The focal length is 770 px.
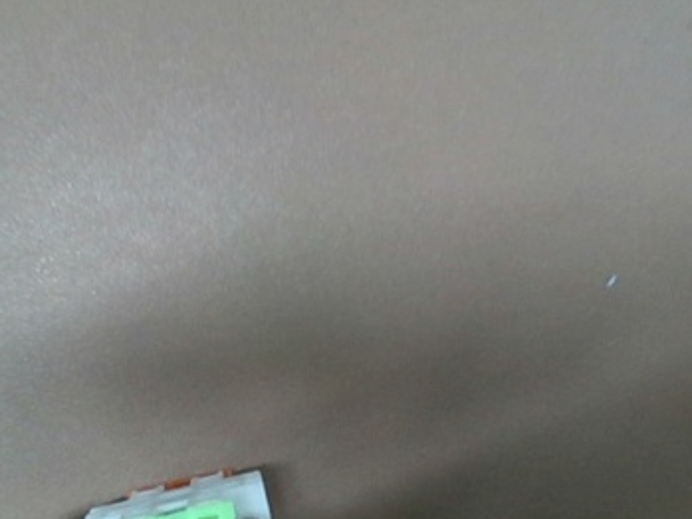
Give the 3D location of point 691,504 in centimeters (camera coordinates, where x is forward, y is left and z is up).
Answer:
(18.6, -8.1, -5.8)

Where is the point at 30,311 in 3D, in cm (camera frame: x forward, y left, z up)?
(16.2, 6.9, -1.1)

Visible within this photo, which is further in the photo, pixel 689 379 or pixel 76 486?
pixel 689 379

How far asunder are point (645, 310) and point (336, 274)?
0.073m

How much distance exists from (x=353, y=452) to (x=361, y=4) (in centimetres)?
10.1

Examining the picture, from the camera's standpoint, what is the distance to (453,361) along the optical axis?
0.581ft

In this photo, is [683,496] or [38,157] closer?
[38,157]

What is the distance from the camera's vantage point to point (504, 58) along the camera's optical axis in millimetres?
181

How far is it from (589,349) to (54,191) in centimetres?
12.6

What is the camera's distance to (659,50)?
0.614ft

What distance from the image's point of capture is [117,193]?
0.542 feet

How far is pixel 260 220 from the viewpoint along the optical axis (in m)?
0.170

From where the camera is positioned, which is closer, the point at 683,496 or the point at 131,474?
the point at 131,474

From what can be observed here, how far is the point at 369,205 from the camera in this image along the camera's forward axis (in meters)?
0.174

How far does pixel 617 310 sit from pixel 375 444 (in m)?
0.064

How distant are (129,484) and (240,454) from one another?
0.99 inches

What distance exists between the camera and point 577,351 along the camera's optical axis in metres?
0.182

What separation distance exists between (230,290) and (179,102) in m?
0.043

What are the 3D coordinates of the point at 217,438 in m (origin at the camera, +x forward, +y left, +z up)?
(0.168, 0.029, -0.040)

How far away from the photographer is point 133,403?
0.165 m

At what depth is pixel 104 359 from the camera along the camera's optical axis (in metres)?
0.164
